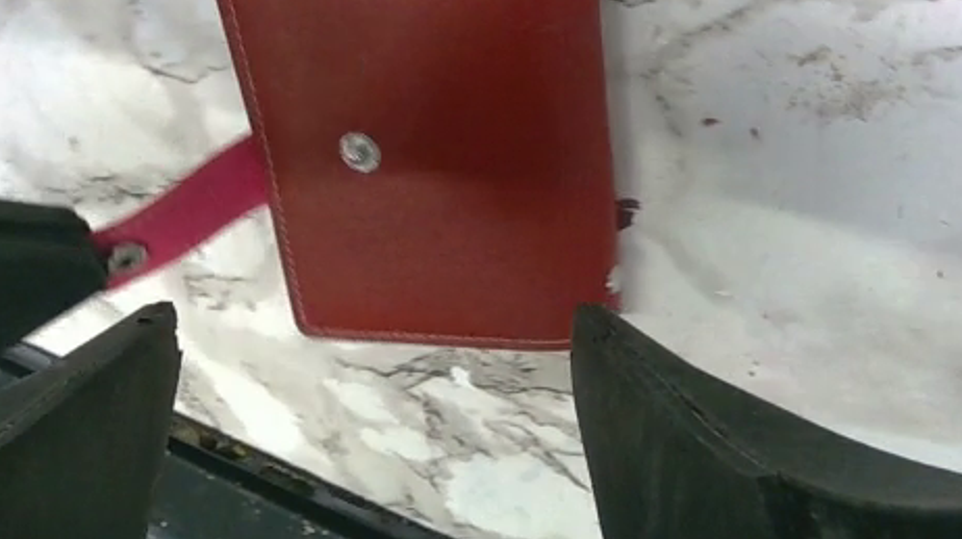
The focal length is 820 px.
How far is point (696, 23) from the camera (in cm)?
16.0
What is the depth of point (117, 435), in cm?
11.8
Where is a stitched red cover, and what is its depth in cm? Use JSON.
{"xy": [423, 21], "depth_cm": 16.1}
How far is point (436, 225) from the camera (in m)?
0.183
